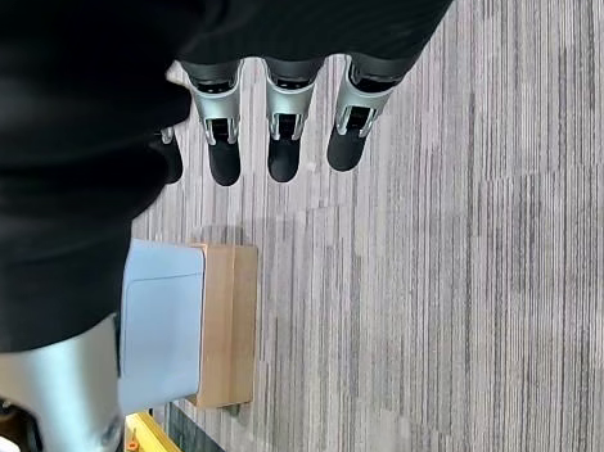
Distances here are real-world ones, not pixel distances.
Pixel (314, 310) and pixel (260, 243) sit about 9.9 inches from each other.
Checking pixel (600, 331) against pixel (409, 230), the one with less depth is pixel (600, 331).
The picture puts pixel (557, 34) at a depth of 23.2 inches.
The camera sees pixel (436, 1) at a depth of 3.0 inches.
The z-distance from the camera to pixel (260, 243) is 41.7 inches.
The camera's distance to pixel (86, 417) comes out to 2.9 inches.
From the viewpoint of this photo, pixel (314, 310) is 35.5 inches away.
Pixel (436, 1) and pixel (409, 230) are 26.9 inches apart.
